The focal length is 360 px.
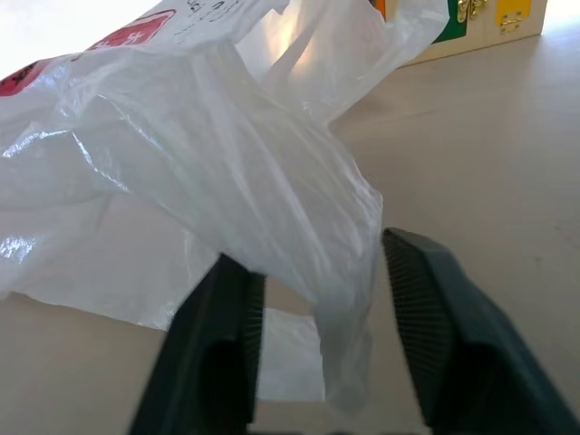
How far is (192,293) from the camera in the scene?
2.72 inches

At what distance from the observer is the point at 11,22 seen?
25.37 inches

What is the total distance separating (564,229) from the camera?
15.8 cm

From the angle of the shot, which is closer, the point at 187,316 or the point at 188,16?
the point at 187,316

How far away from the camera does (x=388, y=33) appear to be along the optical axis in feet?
0.928

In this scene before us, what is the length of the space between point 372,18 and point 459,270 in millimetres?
260

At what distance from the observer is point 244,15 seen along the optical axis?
0.203 meters

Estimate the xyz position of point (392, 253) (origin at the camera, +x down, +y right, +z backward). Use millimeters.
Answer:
(9, 26, -93)

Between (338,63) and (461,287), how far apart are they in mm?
255

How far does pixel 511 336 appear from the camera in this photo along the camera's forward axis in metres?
0.065

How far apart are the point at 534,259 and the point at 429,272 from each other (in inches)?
4.09

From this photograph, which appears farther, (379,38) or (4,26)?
(4,26)

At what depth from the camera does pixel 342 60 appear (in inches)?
11.16

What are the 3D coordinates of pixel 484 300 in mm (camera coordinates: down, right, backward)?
(16, 37, -67)

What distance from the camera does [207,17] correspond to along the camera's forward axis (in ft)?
0.736

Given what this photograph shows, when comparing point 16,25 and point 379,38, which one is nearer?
point 379,38

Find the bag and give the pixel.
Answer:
(272, 181)

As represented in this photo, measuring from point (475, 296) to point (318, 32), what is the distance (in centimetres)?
24.7
